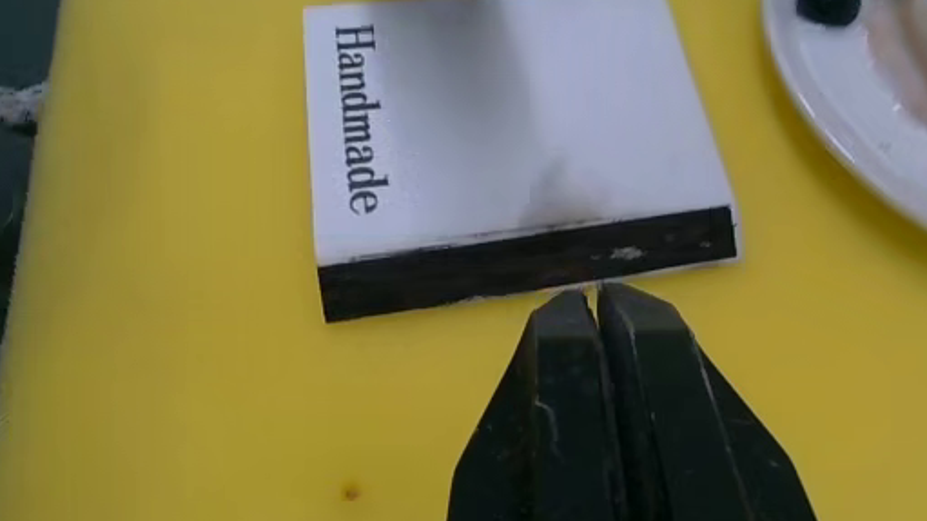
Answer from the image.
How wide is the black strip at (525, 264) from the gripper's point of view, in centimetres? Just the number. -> 1.0
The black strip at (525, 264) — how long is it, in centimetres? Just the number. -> 8.1
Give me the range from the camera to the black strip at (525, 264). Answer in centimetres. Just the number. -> 13.7
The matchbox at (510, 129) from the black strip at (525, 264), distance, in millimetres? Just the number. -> 29
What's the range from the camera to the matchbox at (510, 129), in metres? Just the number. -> 0.147
